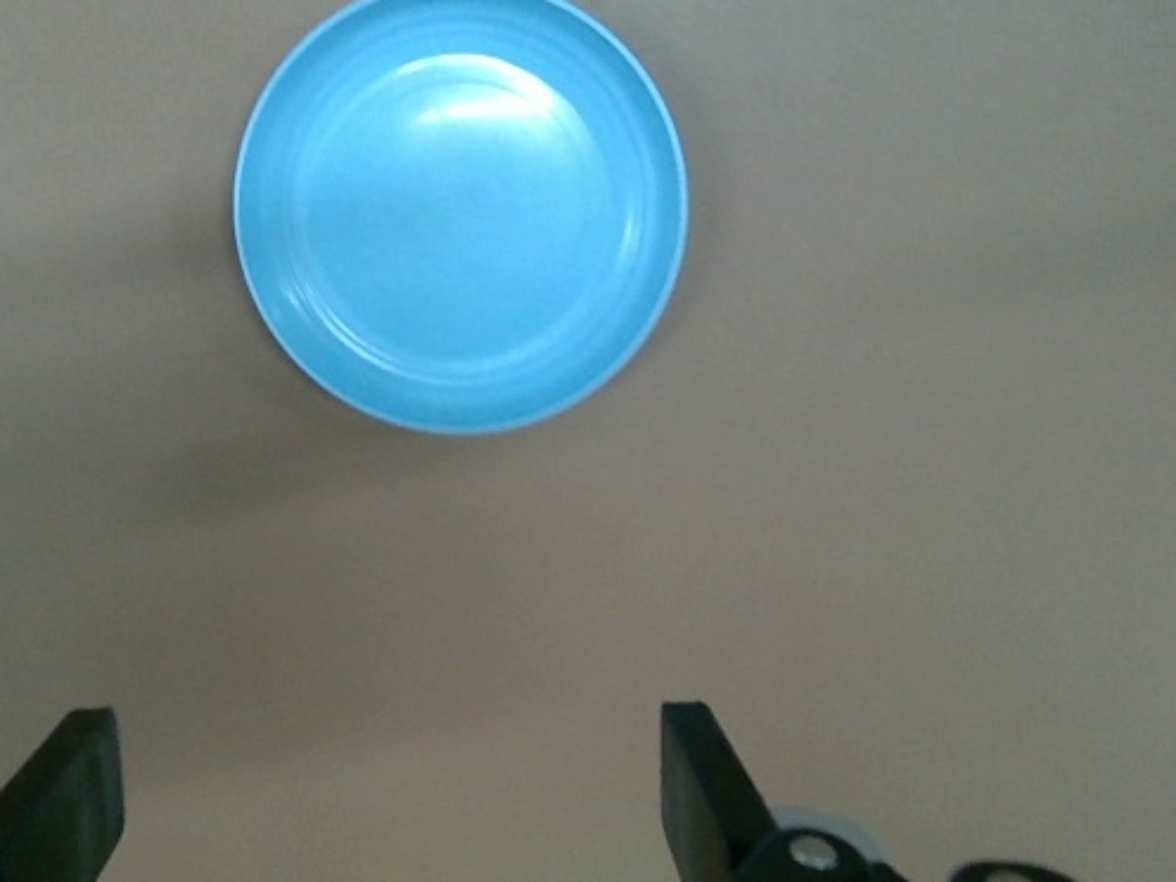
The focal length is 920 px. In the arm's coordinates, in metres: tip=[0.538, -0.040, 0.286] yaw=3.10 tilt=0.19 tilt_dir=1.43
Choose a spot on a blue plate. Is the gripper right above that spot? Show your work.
Blue plate: at (461, 202)
Spot straight below the gripper: (434, 332)
Offset right in the image ≈ 0.013 m
Offset up in the image ≈ 0.060 m
Image right, in the arm's axes = (cos(yaw), sin(yaw)) = (cos(3.10), sin(3.10)) = (-0.999, 0.042)
Image up, in the arm's axes = (-sin(yaw), cos(yaw)) = (-0.042, -0.999)
Move = offset right × image right + offset up × image up = 0.013 × (-0.999, 0.042) + 0.060 × (-0.042, -0.999) = (-0.016, -0.059) m
New position = tip + move = (0.538, -0.040) + (-0.016, -0.059) = (0.522, -0.099) m
Distance to move = √((-0.016)² + (-0.059)²) = 0.061 m
Lined up (within 0.02 m)? 0.061 ≥ 0.02, so no
